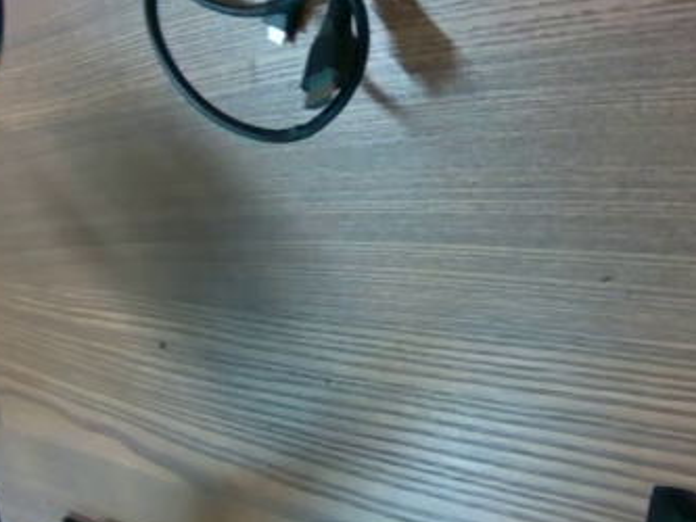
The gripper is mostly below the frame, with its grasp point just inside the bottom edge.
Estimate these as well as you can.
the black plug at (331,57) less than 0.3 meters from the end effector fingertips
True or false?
True.

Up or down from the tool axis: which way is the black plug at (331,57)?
Up.

